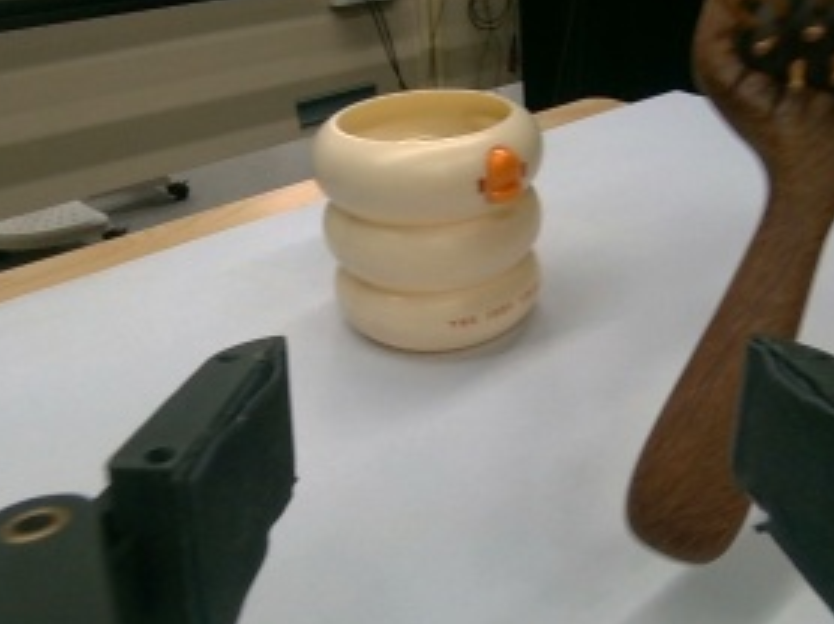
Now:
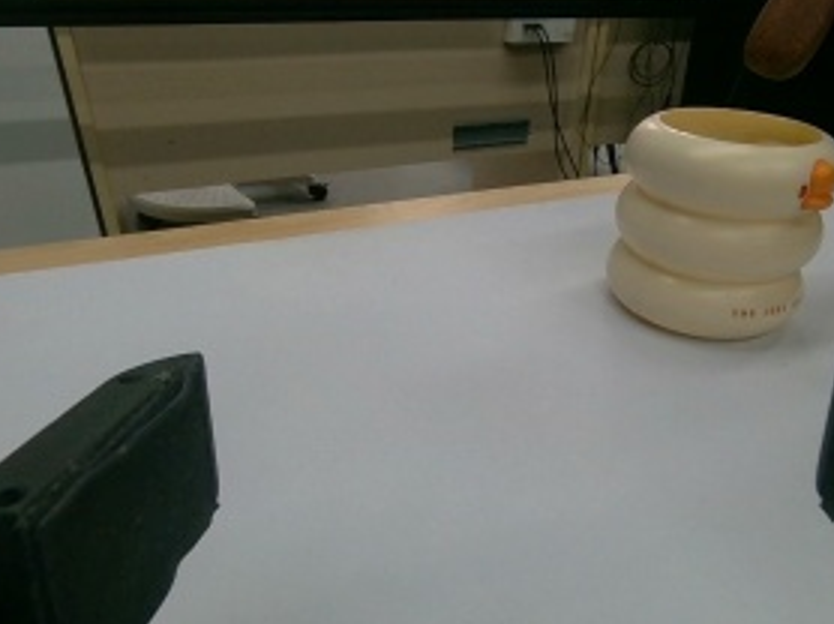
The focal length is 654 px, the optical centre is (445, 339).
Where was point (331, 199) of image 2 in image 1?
[193, 197]
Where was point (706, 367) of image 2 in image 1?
[438, 388]
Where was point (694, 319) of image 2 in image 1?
[423, 335]
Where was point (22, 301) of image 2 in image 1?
out of view
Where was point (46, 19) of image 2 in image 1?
out of view
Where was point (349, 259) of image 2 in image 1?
[68, 319]
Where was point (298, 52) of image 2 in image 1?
[101, 50]
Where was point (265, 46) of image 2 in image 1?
[61, 49]
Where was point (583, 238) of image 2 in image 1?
hidden
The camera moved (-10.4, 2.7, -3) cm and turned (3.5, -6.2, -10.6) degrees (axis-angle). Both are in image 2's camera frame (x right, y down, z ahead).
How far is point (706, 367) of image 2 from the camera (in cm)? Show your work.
In image 1: (438, 388)
Lens distortion: small
Corrected for the turn = (438, 388) rotated by (-3.5, 6.2, 10.6) degrees = (496, 433)
Disparity in x = 496 - 706 = -210 px
Pixels from centre = 496 - 445 = 51 px
Depth = (focal length × move right - pixels from centre × move ahead) / disparity = (654 × (-10.4) - 51 × (-3)) / (-210) = (-6801.6 - (-153)) / (-210) = -6648.6 / (-210) = 31.7 cm
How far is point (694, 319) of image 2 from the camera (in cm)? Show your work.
In image 1: (423, 335)
Lens distortion: small
Corrected for the turn = (423, 335) rotated by (-3.5, 6.2, 10.6) degrees = (491, 377)
Disparity in x = 491 - 694 = -203 px
Pixels from centre = 491 - 445 = 46 px
Depth = (focal length × move right - pixels from centre × move ahead) / disparity = (654 × (-10.4) - 46 × (-3)) / (-203) = (-6801.6 - (-138)) / (-203) = -6663.6 / (-203) = 32.8 cm
